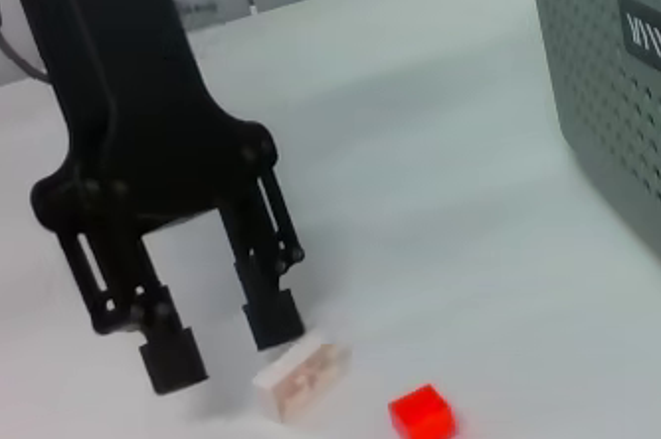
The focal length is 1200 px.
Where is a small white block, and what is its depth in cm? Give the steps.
Location: (301, 376)
Opposite edges: (280, 352), (316, 395)
Span in the image = √((316 - 280)² + (395 - 352)²) = 56 px
Actual span ≈ 2.1 cm
Depth = focal length × actual span / span in the image = 1200 × 2.1 / 56 = 45.0 cm
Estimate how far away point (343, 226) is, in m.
0.524
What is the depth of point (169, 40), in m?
0.399
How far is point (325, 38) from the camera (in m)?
0.731
